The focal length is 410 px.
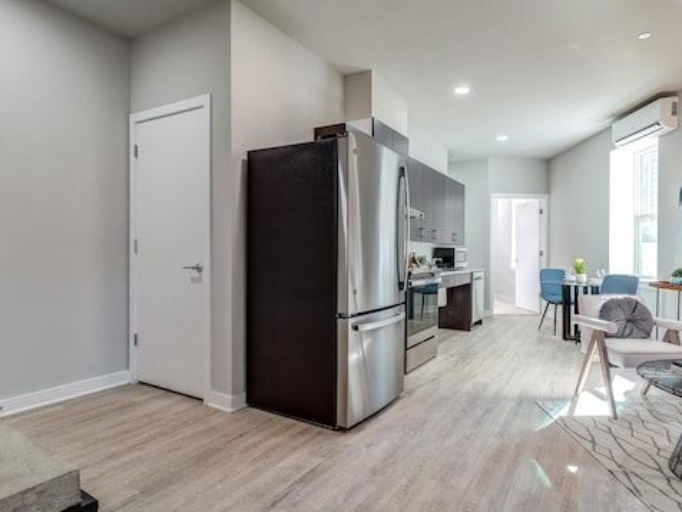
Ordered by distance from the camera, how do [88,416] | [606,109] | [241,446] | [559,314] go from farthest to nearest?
[559,314] > [606,109] > [88,416] > [241,446]

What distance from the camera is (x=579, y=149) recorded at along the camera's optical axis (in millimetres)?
6100

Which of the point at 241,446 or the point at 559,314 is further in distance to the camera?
the point at 559,314

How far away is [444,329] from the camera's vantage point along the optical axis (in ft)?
18.8

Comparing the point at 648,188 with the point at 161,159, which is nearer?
the point at 161,159

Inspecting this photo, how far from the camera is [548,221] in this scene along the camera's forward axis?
7.05 m

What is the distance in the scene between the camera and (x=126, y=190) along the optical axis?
3.53m

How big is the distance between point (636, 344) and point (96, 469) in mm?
3287

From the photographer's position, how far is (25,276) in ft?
9.85

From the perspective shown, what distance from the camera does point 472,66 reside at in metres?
3.66

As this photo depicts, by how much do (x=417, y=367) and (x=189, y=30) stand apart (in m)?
3.30

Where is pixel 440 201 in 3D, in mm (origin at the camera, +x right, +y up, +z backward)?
(1307, 702, -5211)

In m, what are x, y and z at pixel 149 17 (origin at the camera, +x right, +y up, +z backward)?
(-1.37, 1.74, -3.20)

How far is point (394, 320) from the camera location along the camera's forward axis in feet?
9.49

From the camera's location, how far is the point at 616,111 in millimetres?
4642

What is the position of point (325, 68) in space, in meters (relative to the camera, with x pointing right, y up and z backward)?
(-0.11, 1.69, -3.76)

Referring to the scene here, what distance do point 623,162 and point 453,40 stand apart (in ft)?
11.5

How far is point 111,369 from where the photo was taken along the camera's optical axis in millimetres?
3455

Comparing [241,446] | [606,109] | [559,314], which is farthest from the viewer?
[559,314]

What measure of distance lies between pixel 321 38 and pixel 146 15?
4.11 ft

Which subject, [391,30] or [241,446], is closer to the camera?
[241,446]

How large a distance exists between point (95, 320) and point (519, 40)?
156 inches

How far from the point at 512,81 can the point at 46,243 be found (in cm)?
415
